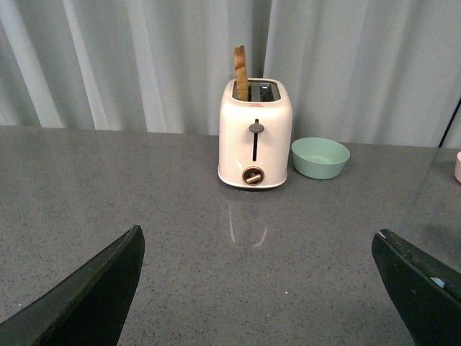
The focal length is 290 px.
- measured fingertip distance to the toaster: 37.6 cm.
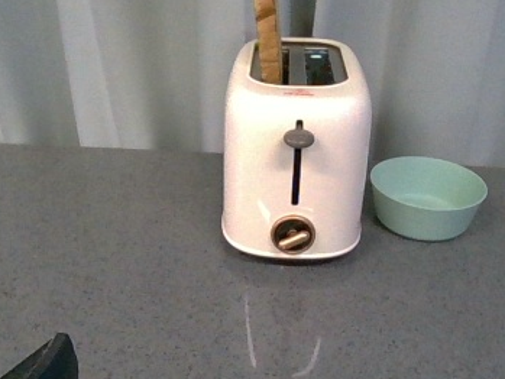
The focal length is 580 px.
- measured fingertip distance to the toaster: 37.1 cm.
